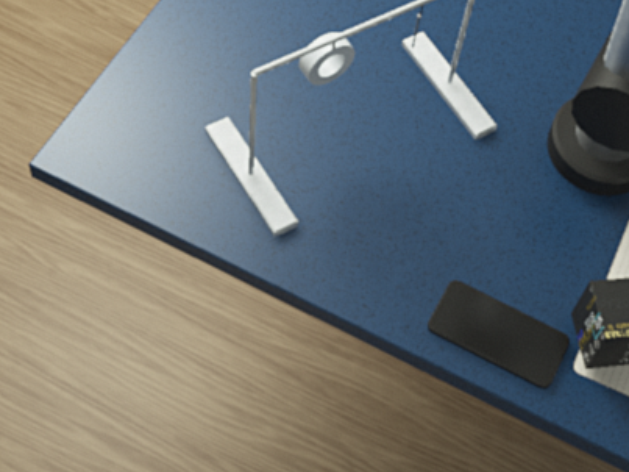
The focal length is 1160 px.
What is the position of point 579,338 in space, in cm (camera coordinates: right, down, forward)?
(28.5, 11.0, 123.9)

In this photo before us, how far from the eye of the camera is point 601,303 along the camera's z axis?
46.48 inches

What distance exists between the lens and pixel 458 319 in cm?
124.1

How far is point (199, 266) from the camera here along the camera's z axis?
2154 mm

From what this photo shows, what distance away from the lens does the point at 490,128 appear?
1.365 meters

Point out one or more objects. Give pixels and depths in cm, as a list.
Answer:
- phone (498, 333): 123.6 cm

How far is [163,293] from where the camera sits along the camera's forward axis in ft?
6.964

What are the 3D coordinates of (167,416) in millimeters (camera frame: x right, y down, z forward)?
(-251, 309, 2008)

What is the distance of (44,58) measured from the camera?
7.755 feet

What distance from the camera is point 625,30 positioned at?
116.1cm

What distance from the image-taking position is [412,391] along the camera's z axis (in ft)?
6.754
